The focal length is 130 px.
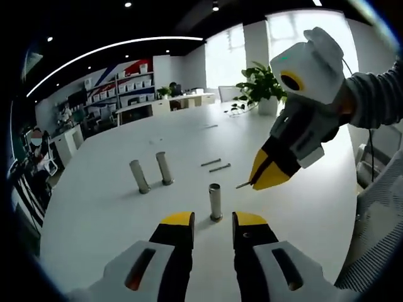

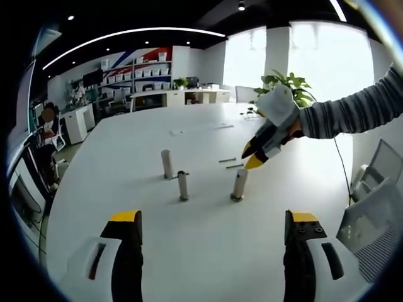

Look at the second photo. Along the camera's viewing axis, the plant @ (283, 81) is 27.1 inches out.
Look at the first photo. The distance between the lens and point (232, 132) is 19.6 inches.
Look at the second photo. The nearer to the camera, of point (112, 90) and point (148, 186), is point (148, 186).
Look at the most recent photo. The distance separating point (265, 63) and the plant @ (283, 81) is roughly 96.2 inches.
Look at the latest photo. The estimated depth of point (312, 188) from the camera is 10.7 inches.
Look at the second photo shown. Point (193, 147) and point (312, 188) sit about 14.8 inches from each other.
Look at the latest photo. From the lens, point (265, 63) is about 92.7 inches away.
